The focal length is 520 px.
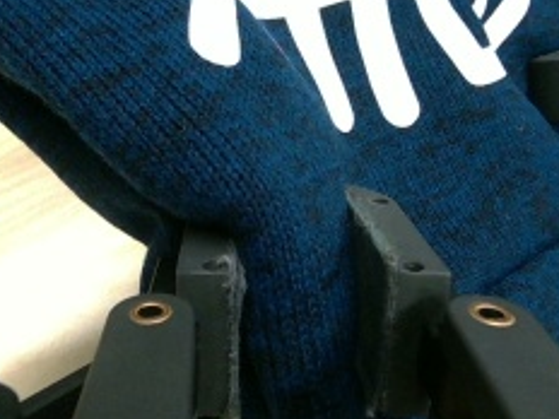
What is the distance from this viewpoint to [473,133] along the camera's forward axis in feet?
0.47

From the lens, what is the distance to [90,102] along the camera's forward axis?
0.07m

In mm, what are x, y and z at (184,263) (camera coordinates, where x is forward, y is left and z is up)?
(77, 14, -8)

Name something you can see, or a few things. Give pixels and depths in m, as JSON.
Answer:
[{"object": "knit", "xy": [299, 150], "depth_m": 0.090}]

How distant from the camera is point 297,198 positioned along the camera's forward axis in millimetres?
87

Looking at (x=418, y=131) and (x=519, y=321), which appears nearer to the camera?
(x=519, y=321)

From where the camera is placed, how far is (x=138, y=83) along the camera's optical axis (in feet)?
0.26

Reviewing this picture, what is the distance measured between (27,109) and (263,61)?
0.04 metres

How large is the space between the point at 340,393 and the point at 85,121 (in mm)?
60

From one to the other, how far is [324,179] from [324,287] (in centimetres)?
1.9

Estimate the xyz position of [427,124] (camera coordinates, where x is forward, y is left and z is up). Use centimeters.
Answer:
(13.7, -3.8, 2.2)

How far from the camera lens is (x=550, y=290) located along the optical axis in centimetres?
14.9

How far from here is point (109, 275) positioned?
202 mm

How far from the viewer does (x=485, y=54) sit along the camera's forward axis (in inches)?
5.94

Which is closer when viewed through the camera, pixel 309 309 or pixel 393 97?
pixel 309 309

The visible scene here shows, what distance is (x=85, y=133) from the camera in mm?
77

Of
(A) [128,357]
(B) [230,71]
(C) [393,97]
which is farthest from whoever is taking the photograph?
(C) [393,97]
